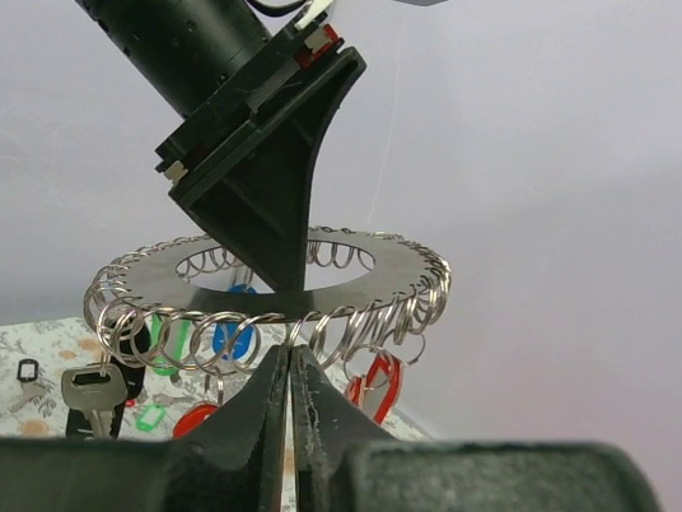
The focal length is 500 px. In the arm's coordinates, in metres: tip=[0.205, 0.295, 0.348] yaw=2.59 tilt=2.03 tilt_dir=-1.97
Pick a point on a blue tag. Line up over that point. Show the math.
Blue tag: at (225, 331)
Spot straight below the gripper: (291, 355)
Error right in the image ≈ -0.021 m
Error up in the image ≈ 0.012 m
Image right, in the arm's axes = (cos(yaw), sin(yaw)) = (cos(2.59), sin(2.59)) = (-0.852, 0.524)
Image up, in the arm's axes = (-sin(yaw), cos(yaw)) = (-0.524, -0.852)
Move = error right × image right + error up × image up = -0.021 × (-0.852, 0.524) + 0.012 × (-0.524, -0.852) = (0.012, -0.021) m
New position = tip + move = (0.205, 0.295) + (0.012, -0.021) = (0.217, 0.274) m
Distance to move = √(0.012² + (-0.021)²) = 0.024 m
Lined up to begin with (within 0.02 m)? 0.024 ≥ 0.02, so no
